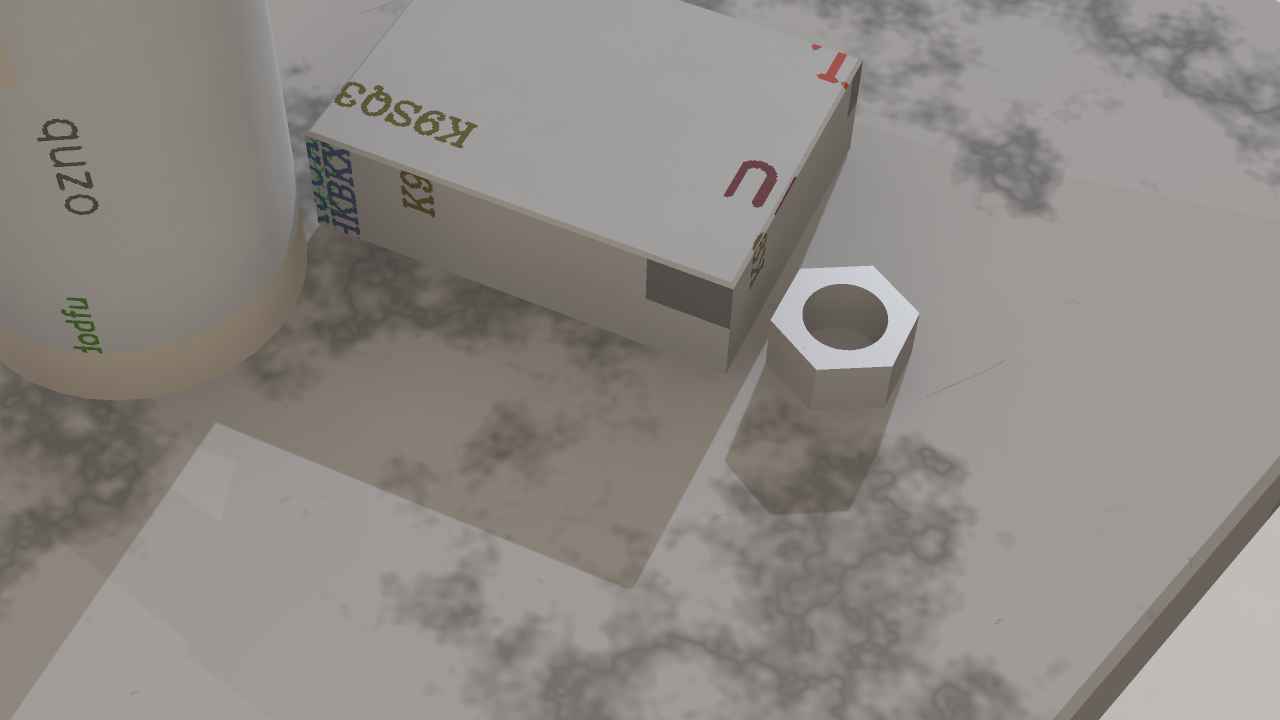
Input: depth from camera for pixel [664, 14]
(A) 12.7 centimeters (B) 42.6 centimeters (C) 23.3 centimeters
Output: B
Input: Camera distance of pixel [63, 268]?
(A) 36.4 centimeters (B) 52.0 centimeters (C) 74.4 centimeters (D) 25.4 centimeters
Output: A
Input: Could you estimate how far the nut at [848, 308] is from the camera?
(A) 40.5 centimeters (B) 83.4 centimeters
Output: A
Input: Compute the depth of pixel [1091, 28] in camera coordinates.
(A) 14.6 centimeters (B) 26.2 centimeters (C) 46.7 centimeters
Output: C
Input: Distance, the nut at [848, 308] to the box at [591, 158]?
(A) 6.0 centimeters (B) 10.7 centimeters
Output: A
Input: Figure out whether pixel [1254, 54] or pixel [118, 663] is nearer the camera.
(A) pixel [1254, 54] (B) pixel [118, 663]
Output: B
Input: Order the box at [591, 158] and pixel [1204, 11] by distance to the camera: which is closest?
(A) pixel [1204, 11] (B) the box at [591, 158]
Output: B
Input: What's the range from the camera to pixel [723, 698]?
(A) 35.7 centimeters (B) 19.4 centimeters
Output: A
